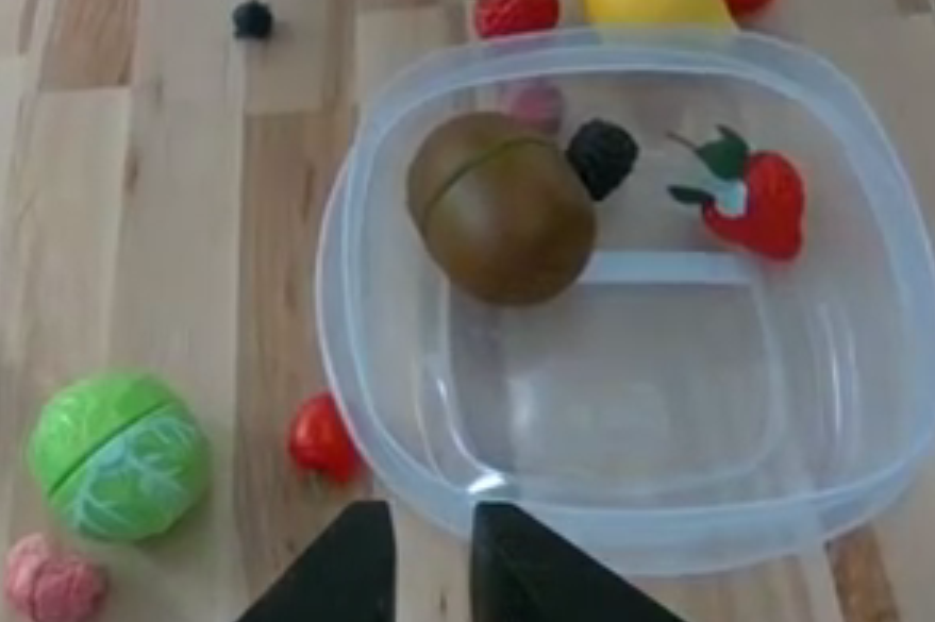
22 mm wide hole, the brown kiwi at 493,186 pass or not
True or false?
False

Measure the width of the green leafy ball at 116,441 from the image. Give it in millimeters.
Roughly 46 mm

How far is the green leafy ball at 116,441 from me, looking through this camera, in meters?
Roughly 0.292 m

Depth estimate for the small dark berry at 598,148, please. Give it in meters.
Roughly 0.343 m

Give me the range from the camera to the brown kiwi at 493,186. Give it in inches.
Roughly 12.6 in

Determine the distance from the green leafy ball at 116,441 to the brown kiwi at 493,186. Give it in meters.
Roughly 0.137 m

